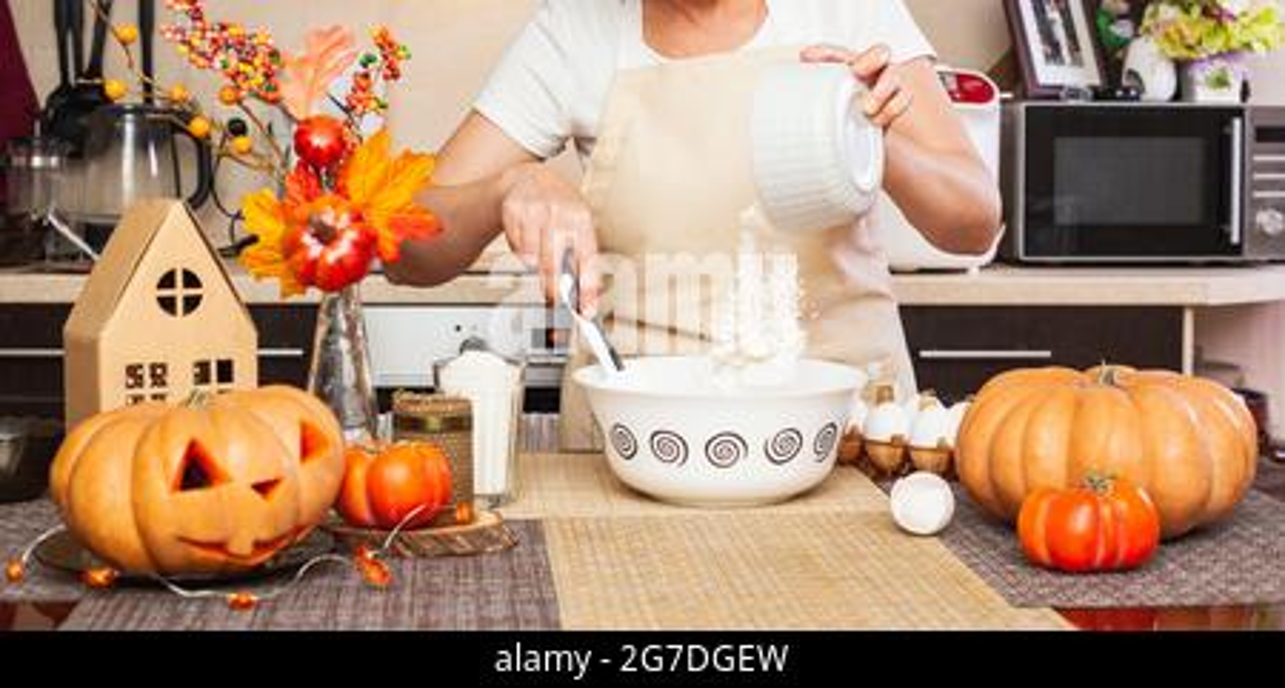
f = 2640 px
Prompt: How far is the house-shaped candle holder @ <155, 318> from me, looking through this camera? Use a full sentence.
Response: The z-distance from the camera to the house-shaped candle holder @ <155, 318> is 236.5 cm.

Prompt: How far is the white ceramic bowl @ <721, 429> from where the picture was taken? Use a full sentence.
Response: In this image, the depth of the white ceramic bowl @ <721, 429> is roughly 241.9 cm.

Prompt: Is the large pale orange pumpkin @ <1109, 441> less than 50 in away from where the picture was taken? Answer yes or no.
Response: no

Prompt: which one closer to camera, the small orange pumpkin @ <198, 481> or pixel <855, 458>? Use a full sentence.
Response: Out of the small orange pumpkin @ <198, 481> and pixel <855, 458>, closest to the camera is the small orange pumpkin @ <198, 481>.

